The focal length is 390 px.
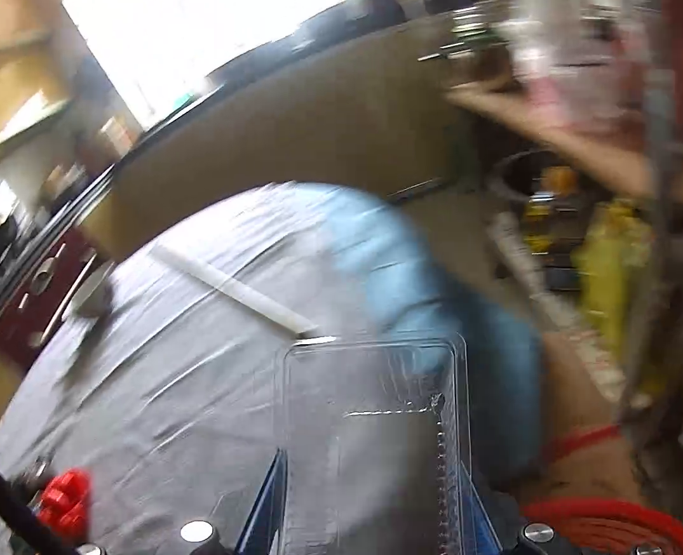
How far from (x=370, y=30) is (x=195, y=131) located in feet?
2.473

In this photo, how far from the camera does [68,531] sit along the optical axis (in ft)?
0.758

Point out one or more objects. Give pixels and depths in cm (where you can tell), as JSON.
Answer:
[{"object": "clear plastic tray", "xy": [374, 479]}, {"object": "red basket", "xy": [643, 536], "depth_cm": 14.8}]

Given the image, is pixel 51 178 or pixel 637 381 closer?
pixel 637 381

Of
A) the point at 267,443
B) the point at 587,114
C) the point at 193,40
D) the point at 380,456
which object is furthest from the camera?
the point at 193,40

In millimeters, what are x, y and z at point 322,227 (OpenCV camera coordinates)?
(-22, -57, 439)

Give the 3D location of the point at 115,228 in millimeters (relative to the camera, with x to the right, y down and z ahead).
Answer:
(-881, -229, 1353)

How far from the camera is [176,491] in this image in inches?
9.81

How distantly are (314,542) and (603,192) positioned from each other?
67.9cm

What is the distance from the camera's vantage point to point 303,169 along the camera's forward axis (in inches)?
59.61

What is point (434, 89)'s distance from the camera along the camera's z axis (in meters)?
1.347

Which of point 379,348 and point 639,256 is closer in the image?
point 379,348

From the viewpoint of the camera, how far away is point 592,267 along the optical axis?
19.36 inches

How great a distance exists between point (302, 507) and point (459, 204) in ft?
4.726

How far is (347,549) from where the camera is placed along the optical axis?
0.164 meters

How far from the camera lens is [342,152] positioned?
1484 mm

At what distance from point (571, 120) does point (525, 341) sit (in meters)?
0.301

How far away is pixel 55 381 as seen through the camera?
524 millimetres
